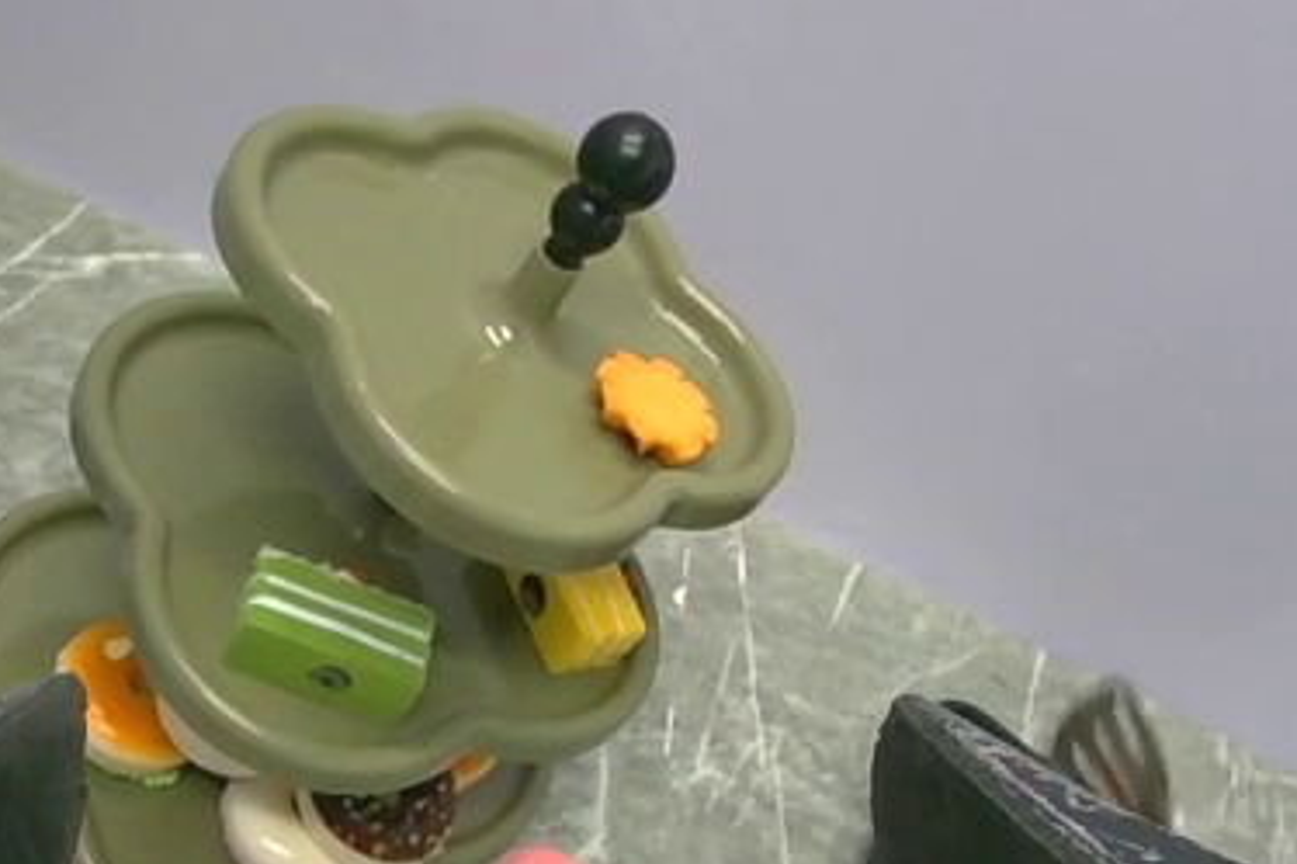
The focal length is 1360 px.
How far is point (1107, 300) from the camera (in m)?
0.709
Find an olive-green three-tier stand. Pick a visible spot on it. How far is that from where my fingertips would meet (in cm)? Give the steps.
Where the fingertips would meet: pixel (475, 718), depth ≈ 14.9 cm
Olive-green three-tier stand: pixel (376, 411), depth ≈ 37.5 cm
Ahead = object depth - fingertip depth = 37.5 - 14.9 = 22.6 cm
Right of the fingertips ≈ -3.6 cm
Down from the fingertips ≈ -5.8 cm
Straight-line distance = √(ahead² + right² + down²) = √(22.6² + (-3.6)² + (-5.8)²) = 23.6 cm
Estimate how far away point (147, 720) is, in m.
0.547
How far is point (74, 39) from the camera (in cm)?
68.5
